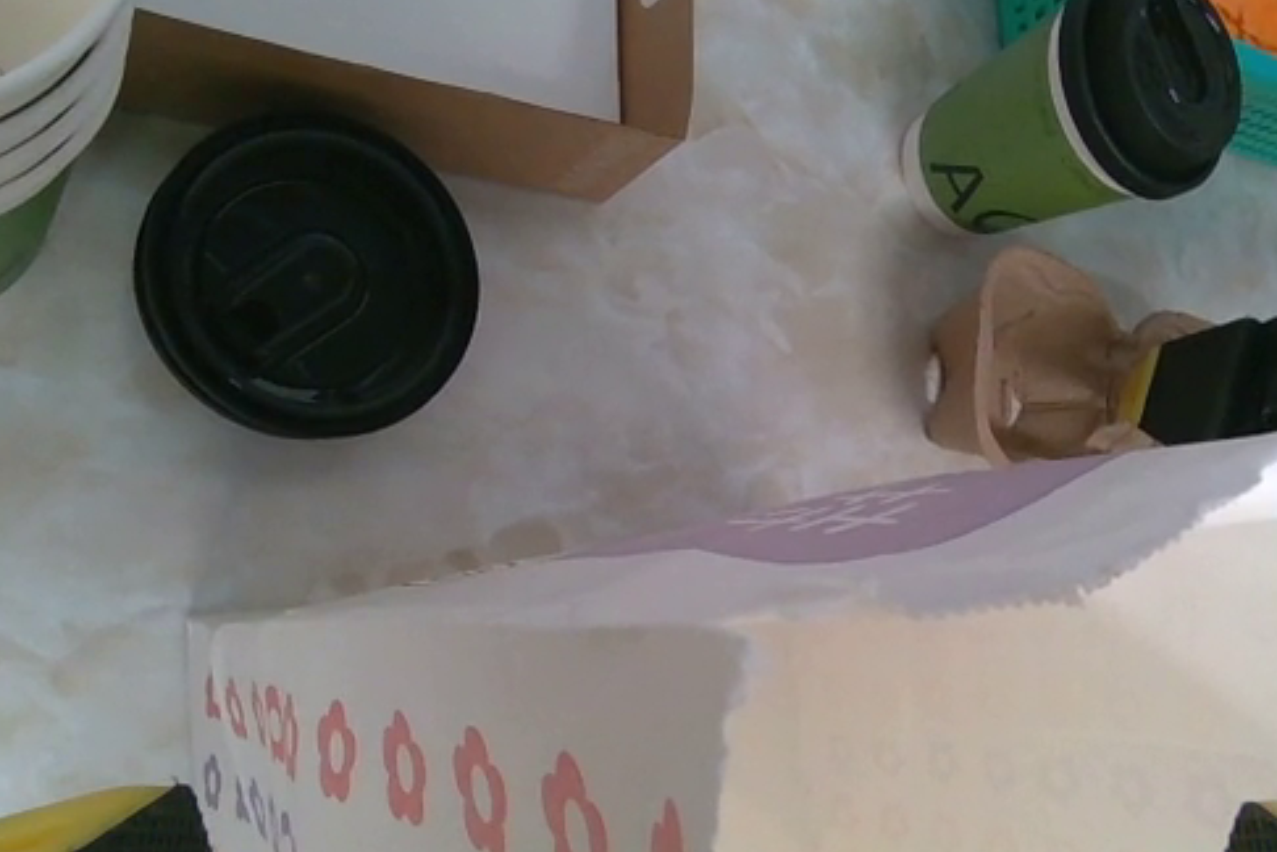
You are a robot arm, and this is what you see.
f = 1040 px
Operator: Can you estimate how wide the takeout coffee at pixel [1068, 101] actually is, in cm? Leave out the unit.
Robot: 7.7
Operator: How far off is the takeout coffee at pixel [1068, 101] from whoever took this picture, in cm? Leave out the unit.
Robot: 37.2
